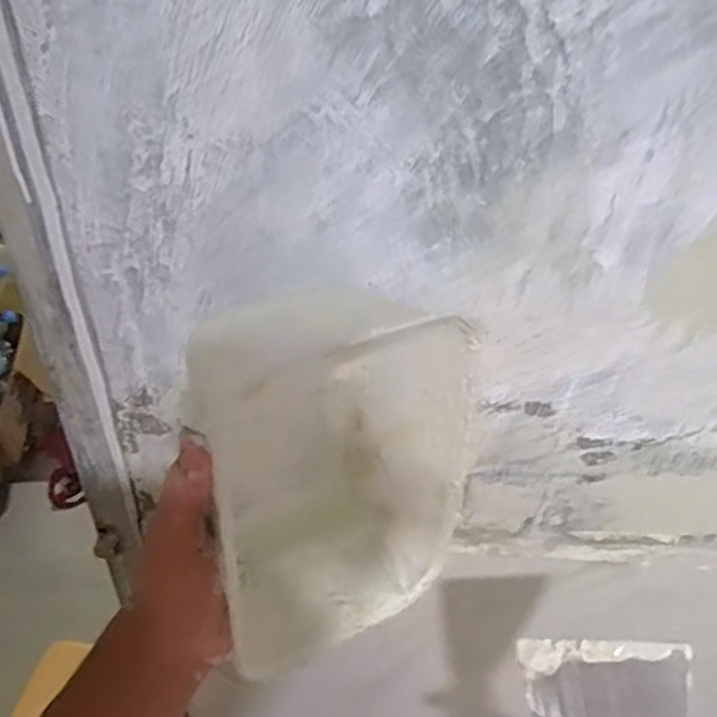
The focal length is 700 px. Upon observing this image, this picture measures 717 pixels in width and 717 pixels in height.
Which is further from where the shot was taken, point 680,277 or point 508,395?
point 508,395

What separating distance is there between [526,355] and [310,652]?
19.1 cm

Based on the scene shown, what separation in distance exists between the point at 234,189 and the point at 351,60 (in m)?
0.081

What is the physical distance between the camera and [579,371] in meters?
0.396

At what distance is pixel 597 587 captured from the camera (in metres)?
0.520

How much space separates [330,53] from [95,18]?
0.310 ft

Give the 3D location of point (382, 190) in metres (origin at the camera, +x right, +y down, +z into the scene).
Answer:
(0.011, -0.078, 0.327)

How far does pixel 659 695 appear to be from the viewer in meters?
0.307

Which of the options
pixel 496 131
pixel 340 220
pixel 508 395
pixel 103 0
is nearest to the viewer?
pixel 103 0

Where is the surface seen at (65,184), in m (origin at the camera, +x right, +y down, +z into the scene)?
(-0.139, -0.083, 0.336)

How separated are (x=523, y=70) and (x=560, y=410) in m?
0.204

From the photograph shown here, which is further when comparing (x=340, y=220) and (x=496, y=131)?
(x=340, y=220)

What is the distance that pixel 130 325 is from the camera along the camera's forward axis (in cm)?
38.8

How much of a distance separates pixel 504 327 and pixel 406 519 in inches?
4.49

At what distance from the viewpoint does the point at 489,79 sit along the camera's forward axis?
29.1cm

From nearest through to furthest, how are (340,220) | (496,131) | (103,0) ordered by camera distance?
(103,0)
(496,131)
(340,220)

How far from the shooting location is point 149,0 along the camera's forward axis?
0.278 meters

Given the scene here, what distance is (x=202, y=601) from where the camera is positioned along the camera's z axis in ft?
1.133

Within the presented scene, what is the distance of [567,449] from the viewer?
0.440 metres

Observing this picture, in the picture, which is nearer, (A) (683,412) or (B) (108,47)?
(B) (108,47)

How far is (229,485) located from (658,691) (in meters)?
0.220

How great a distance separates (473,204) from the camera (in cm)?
32.8

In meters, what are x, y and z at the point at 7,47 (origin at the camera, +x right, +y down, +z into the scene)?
(-0.150, -0.132, 0.302)
